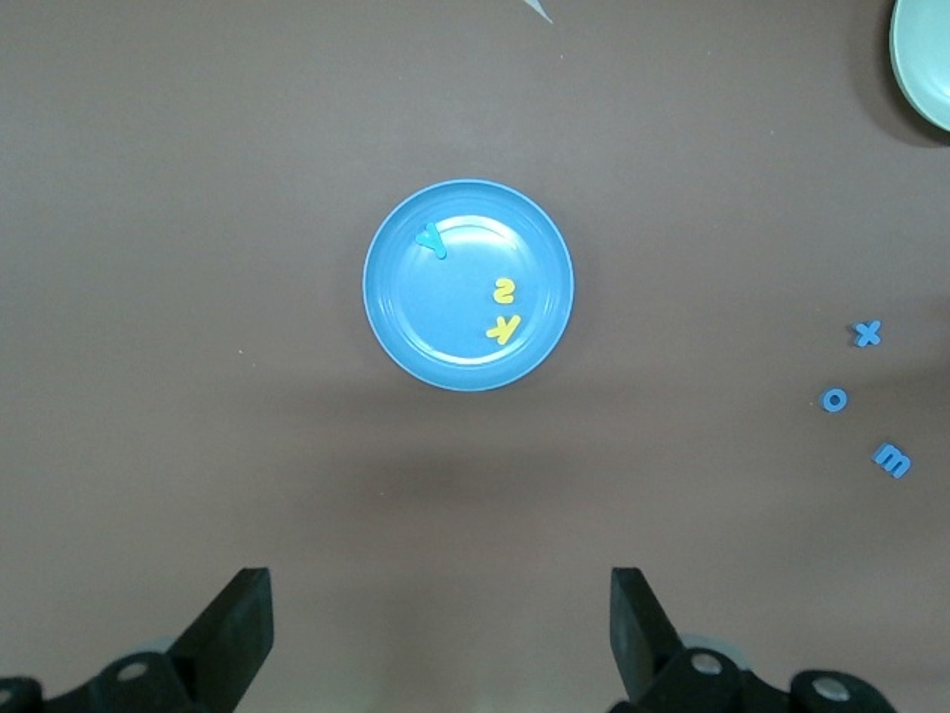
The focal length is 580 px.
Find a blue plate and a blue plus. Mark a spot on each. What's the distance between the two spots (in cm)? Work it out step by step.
Blue plate: at (466, 274), depth ≈ 55.4 cm
Blue plus: at (866, 330), depth ≈ 57.6 cm
Gap in the image plane ≈ 40.6 cm
Depth gap = 57.6 - 55.4 = 2.2 cm
Straight-line distance = sqrt(gap in the image plane^2 + depth gap^2) = sqrt(40.6^2 + 2.2^2) = 40.7 cm
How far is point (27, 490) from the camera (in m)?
0.585
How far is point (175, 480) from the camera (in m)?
0.588
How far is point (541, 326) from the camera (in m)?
0.558
